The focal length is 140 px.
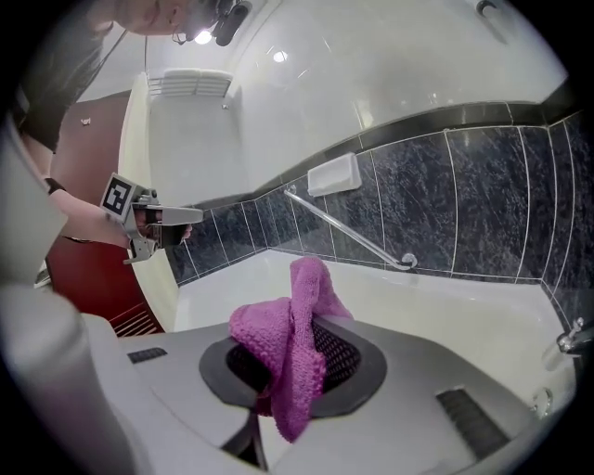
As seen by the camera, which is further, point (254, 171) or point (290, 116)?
point (254, 171)

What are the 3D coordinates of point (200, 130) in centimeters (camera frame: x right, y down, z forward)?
(-70.6, -80.7, 75.5)

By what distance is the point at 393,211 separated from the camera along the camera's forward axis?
0.395 metres

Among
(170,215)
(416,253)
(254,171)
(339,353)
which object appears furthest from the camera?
(254,171)

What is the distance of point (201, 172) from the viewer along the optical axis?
81.0 cm

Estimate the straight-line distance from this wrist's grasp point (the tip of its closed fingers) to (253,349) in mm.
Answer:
46

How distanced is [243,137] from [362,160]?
37.75 inches

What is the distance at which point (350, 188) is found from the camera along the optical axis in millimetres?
472

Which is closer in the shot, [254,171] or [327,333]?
[327,333]

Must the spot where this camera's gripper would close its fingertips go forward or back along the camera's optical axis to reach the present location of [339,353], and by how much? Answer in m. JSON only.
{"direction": "back", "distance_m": 0.042}

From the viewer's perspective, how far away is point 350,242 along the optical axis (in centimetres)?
55.9

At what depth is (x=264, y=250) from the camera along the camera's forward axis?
3.785 ft

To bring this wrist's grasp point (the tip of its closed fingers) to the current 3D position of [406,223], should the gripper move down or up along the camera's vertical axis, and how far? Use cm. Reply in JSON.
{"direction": "up", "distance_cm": 10.6}

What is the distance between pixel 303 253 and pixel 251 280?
32.8 cm

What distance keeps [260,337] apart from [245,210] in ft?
3.514

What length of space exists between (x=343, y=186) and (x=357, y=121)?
0.231m

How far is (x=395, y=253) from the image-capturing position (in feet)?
1.402

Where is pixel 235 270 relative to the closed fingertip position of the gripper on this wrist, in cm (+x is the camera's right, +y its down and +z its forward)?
(-40.3, 14.9, 77.1)

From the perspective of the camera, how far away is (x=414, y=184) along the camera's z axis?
320 mm

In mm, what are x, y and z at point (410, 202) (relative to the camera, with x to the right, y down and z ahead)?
(338, -111, 345)

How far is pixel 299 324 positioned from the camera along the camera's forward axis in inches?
3.37

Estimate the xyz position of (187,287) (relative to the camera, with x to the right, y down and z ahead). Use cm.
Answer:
(-70.7, 30.3, 74.3)

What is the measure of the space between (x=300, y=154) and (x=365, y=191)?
0.351 meters

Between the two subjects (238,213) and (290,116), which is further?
(238,213)

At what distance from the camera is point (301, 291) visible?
99 mm

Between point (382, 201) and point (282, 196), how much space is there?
546 mm

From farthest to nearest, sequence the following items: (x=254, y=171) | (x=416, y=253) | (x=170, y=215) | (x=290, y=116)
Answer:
(x=254, y=171)
(x=290, y=116)
(x=416, y=253)
(x=170, y=215)
